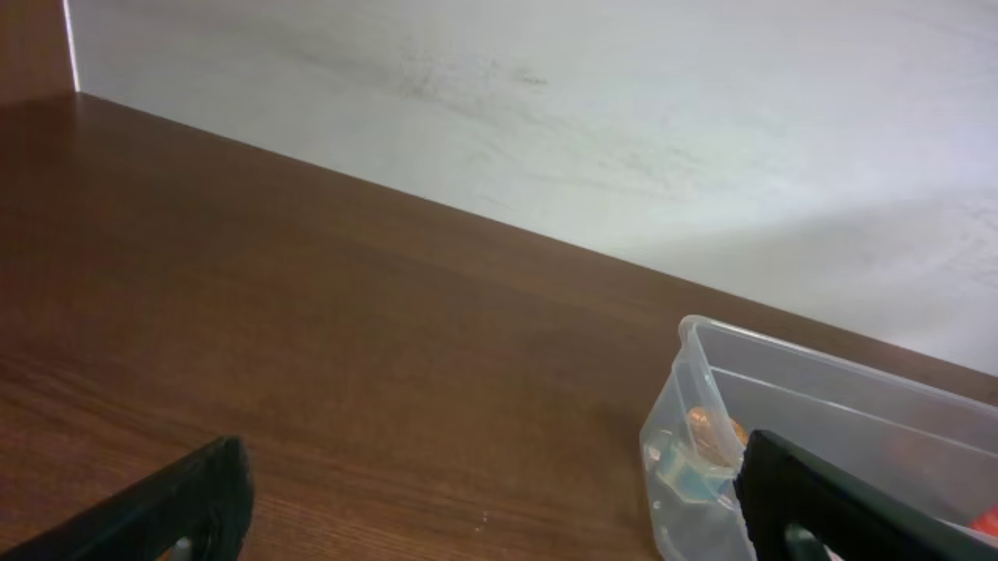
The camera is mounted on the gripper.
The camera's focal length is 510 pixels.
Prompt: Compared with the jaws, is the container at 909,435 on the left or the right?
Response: To reach the container at 909,435, the hand has to go right.

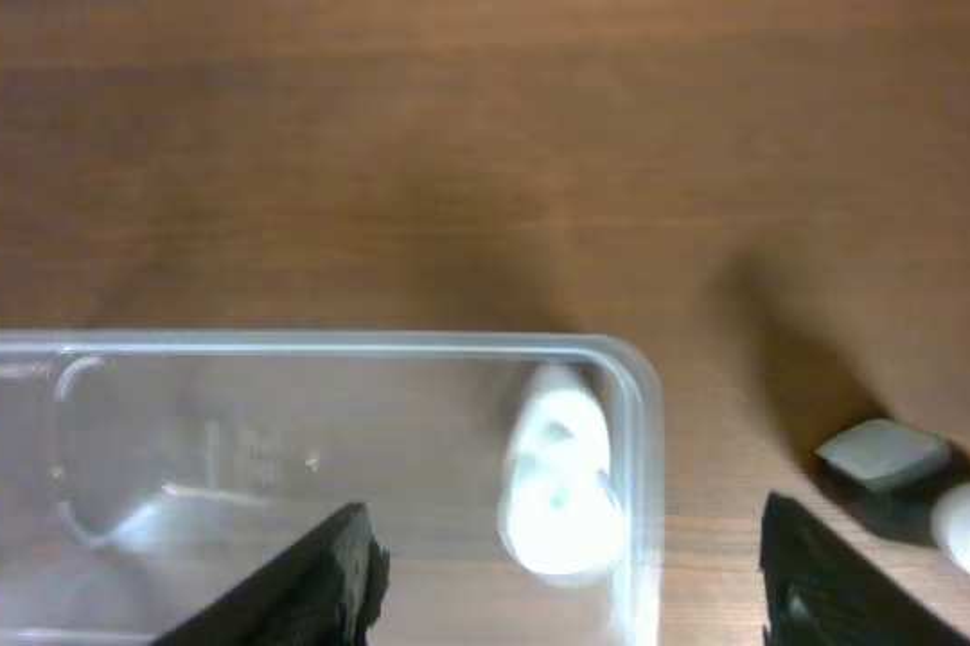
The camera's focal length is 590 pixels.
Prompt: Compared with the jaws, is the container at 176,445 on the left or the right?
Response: To reach the container at 176,445, the hand has to go left.

